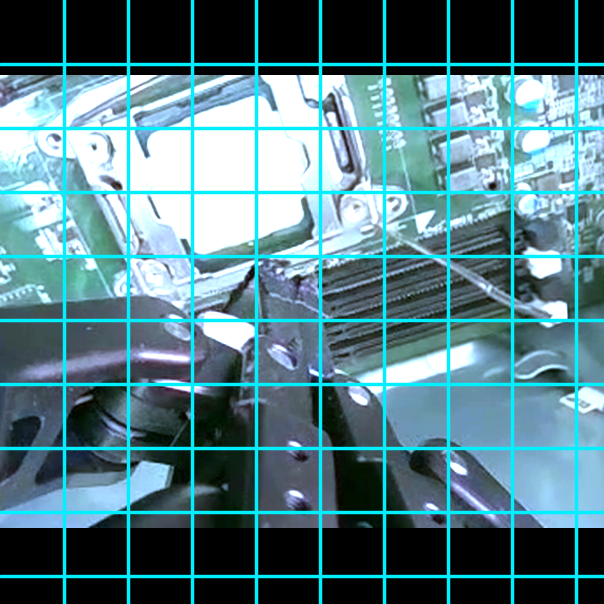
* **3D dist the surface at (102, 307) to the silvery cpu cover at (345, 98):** 5.1 inches.
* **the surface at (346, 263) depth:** 9.6 inches.
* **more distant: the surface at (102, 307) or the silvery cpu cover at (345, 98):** The silvery cpu cover at (345, 98).
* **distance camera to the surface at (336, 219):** 8.9 inches.
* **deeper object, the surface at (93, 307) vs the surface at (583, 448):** The surface at (583, 448).
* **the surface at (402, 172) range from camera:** 9.0 inches.
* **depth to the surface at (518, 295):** 9.7 inches.
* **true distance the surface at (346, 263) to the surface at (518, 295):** 2.3 inches.
